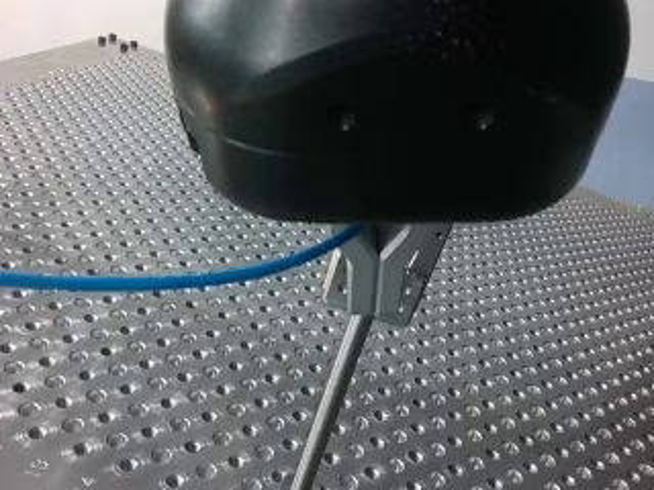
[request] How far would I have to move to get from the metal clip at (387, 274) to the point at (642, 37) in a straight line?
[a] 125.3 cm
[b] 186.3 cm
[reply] [a]
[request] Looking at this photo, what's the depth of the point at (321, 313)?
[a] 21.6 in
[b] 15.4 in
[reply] [b]
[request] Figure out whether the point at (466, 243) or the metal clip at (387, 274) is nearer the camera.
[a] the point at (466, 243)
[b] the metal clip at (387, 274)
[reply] [b]
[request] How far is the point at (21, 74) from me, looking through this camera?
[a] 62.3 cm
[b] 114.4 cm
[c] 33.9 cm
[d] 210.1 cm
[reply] [a]
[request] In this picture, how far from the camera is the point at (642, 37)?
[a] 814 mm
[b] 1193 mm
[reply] [b]
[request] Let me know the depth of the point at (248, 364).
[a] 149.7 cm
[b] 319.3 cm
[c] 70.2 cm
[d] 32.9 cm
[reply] [d]
